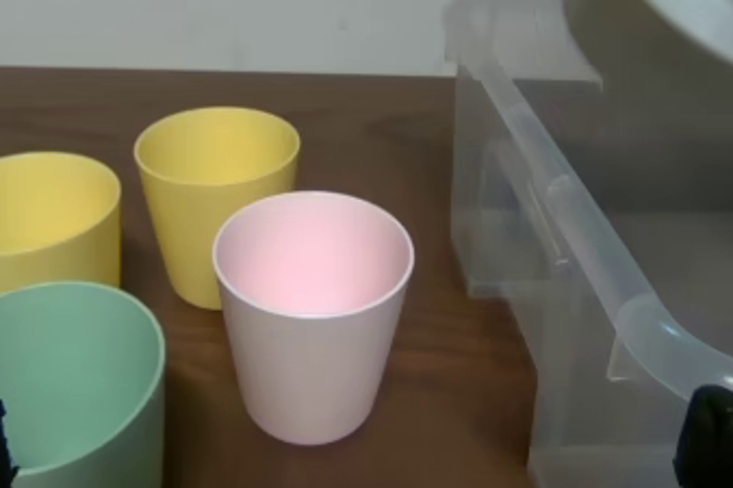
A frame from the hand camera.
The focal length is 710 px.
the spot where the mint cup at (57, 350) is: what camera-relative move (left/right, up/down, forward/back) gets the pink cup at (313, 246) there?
Left 91 millimeters, down 33 millimeters and back 51 millimeters
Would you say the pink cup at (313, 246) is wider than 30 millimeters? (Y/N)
Y
